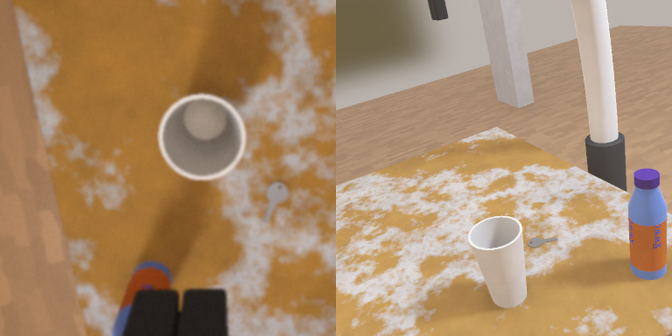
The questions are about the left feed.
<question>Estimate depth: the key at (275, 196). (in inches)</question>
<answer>approx. 19 inches</answer>
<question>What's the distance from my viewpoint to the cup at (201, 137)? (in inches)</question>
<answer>approx. 19 inches</answer>
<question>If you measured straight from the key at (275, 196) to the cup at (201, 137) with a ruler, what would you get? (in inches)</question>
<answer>approx. 4 inches</answer>
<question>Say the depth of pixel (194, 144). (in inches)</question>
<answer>approx. 18 inches</answer>
